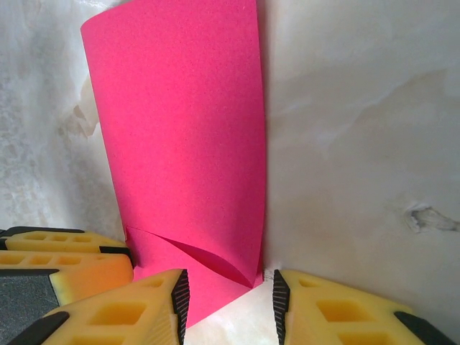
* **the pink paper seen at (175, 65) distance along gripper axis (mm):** 37
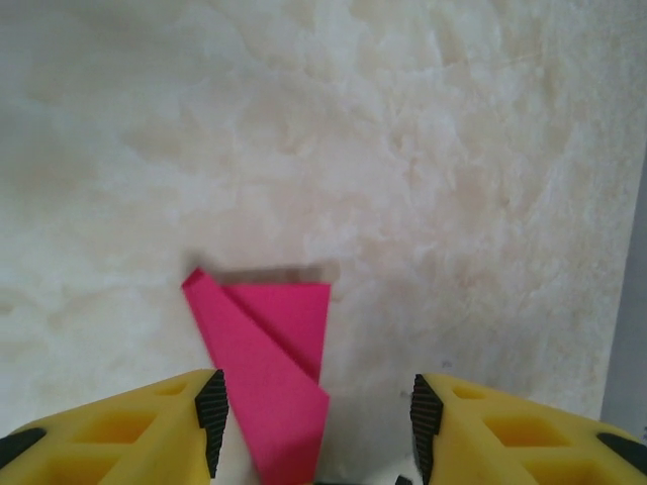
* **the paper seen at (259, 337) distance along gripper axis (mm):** 89
